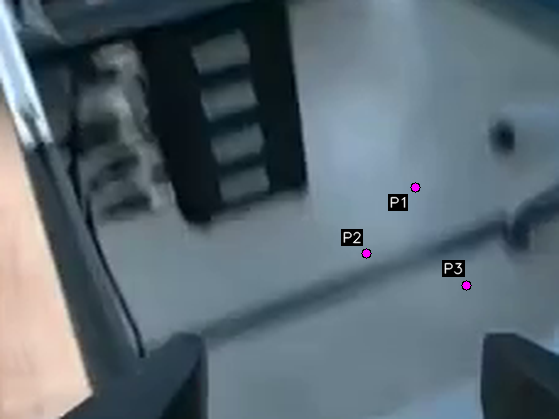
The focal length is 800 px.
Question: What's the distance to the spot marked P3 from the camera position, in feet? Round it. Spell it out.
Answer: five feet

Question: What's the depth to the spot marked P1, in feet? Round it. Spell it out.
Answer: six feet

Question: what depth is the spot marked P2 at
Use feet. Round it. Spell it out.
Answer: five feet

